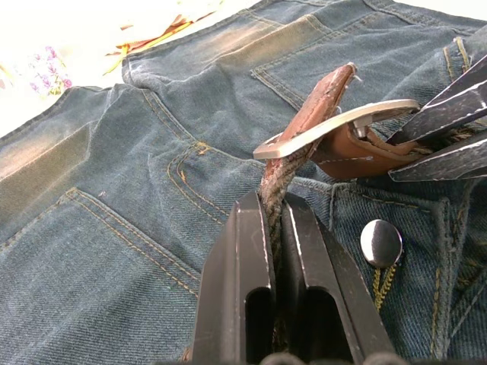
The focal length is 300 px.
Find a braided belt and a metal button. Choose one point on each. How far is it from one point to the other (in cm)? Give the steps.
Braided belt: at (272, 182), depth ≈ 7.7 cm
Metal button: at (380, 244), depth ≈ 10.0 cm
Gap in the image plane ≈ 4.5 cm
Depth gap = 10.0 − 7.7 = 2.3 cm
Straight-line distance = √(gap in the image plane² + depth gap²) = √(4.5² + 2.3²) = 5.1 cm
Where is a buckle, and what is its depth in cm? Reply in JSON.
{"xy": [335, 125], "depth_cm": 8.0}
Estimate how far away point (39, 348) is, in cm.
13.8
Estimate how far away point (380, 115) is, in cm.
9.4
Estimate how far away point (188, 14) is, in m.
0.50
